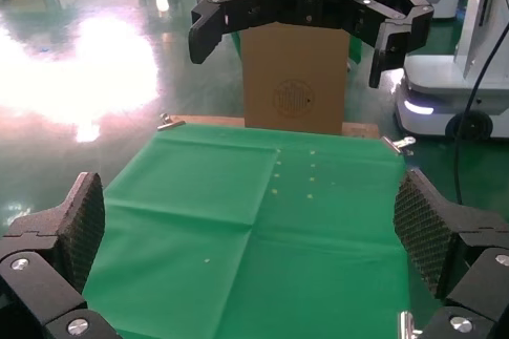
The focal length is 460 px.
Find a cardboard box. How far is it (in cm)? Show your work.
Location: (294, 56)
Endpoints: (242, 73), (345, 82)
Apparent size = √((345 - 242)² + (82 - 73)²) = 103 px
Physical size ≈ 35.7 cm
Depth = focal length · physical size / apparent size = 460 · 35.7 / 103 = 159.4 cm
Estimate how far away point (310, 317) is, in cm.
63.9
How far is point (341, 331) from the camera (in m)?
0.620
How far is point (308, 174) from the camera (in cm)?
92.2
